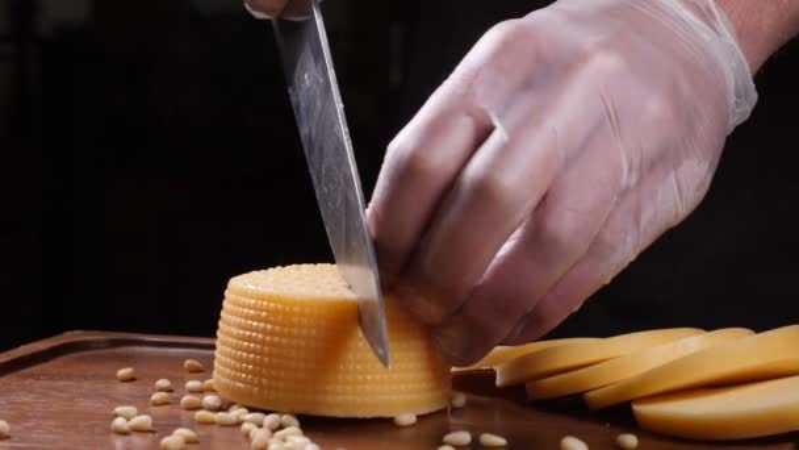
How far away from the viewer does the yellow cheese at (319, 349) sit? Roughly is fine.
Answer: 26 in
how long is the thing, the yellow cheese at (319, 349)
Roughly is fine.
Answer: 4 in
